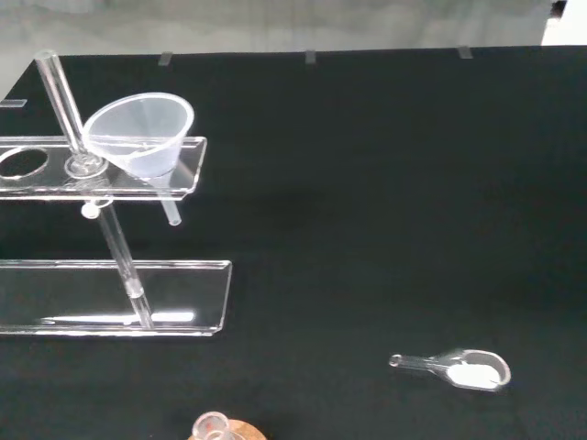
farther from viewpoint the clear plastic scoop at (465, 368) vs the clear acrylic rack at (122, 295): the clear acrylic rack
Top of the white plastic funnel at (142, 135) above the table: 8.8 inches
